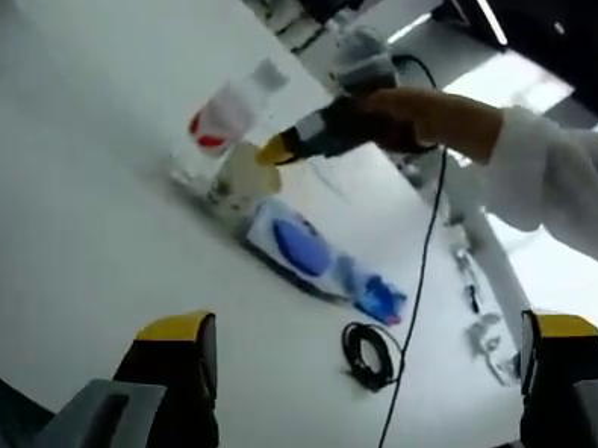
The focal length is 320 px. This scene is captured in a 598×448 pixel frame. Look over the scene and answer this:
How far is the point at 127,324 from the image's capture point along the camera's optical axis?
231 millimetres

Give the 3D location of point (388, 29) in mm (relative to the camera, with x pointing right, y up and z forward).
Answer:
(1459, 3375, 4684)

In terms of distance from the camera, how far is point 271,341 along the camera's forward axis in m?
0.345

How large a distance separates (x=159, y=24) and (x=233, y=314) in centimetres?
49.8

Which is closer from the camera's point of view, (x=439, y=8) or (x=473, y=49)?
(x=473, y=49)

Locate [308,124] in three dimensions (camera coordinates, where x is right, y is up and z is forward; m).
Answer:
(0.008, 0.104, 0.326)

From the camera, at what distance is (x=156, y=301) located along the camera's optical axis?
265mm

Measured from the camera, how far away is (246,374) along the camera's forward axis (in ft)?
0.961

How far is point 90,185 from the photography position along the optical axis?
258 millimetres

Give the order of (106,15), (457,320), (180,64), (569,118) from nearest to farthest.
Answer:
1. (106,15)
2. (180,64)
3. (457,320)
4. (569,118)

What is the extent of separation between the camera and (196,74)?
490mm

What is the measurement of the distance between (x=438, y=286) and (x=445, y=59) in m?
4.820

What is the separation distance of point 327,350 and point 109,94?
0.422 m

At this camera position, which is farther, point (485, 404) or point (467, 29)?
point (467, 29)

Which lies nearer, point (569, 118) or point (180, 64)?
point (180, 64)

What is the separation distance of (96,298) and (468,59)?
5.240 metres

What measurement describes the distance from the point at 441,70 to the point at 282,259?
5.051 m

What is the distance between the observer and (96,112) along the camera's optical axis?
293mm

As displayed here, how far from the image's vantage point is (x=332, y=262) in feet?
1.705

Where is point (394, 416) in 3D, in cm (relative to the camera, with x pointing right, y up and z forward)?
(12.8, -30.1, 41.3)

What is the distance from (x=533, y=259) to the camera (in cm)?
209.4

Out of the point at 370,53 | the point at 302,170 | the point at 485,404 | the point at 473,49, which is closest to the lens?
the point at 370,53

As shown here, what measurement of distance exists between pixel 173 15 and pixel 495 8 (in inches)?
187.77
